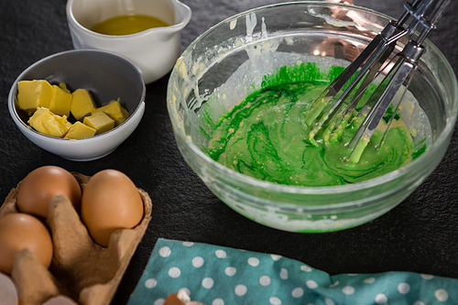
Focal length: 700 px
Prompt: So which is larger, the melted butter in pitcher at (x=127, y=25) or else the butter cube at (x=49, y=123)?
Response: The melted butter in pitcher

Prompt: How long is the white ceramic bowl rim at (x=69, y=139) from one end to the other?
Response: 113 millimetres

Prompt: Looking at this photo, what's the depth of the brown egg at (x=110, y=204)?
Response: 497 millimetres

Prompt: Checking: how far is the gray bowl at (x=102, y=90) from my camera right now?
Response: 620 millimetres

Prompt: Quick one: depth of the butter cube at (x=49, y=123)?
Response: 563 millimetres

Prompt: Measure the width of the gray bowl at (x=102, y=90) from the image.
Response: 119 millimetres

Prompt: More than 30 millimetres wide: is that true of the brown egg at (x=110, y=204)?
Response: Yes

